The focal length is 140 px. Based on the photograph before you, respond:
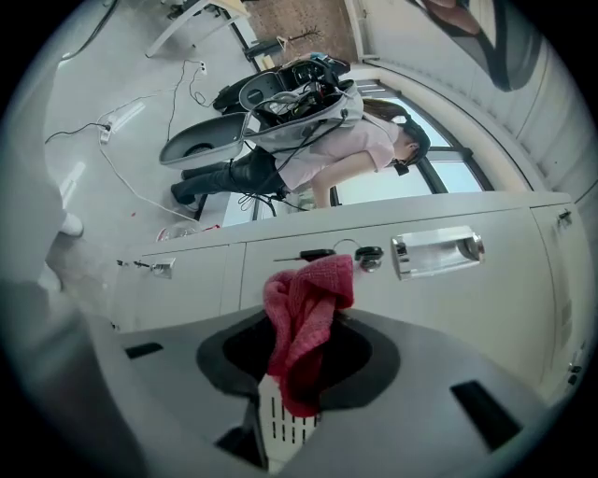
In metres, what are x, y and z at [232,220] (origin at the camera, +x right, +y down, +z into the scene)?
(-0.452, -0.105, 0.908)

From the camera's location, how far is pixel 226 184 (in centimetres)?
65.9

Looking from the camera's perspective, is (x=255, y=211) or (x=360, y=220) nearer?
(x=360, y=220)

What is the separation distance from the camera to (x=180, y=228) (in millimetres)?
724

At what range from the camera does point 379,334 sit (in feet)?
0.170

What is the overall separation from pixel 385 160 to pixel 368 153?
6.9 cm

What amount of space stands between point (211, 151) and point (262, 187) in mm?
257

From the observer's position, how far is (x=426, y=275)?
10.4 centimetres

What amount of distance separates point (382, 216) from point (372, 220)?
0.044 ft

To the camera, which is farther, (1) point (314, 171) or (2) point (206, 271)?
(1) point (314, 171)

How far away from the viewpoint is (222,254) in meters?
0.192

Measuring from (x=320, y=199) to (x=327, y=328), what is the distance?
1.801 ft

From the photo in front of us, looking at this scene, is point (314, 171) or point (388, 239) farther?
point (314, 171)

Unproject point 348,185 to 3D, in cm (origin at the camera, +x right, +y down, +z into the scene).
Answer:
(39.5, -39.8, 103.4)

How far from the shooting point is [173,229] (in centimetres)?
73.2

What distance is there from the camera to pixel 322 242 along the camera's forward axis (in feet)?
0.498

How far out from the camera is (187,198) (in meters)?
0.855
